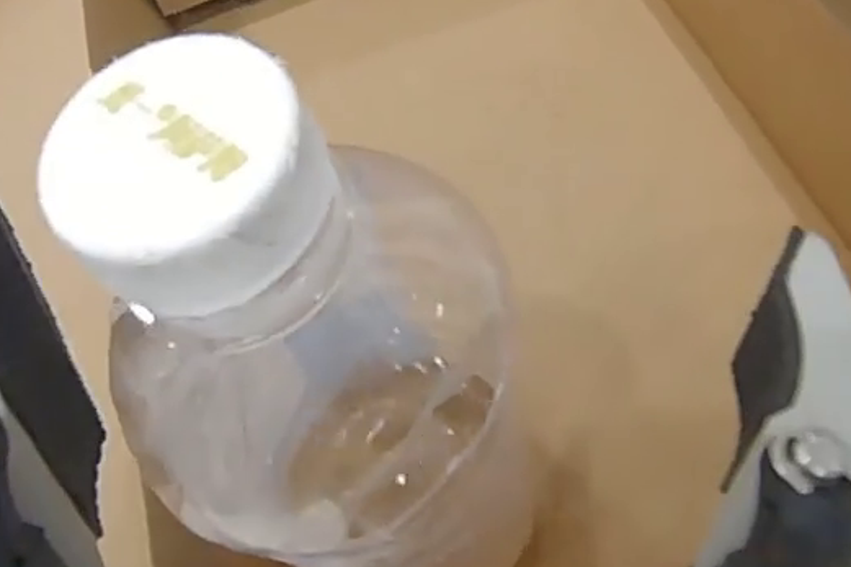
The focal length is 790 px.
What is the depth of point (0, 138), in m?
0.273
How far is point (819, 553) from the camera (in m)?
0.077
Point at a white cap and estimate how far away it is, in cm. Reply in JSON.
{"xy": [187, 174], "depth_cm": 7.9}
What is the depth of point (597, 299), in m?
0.259
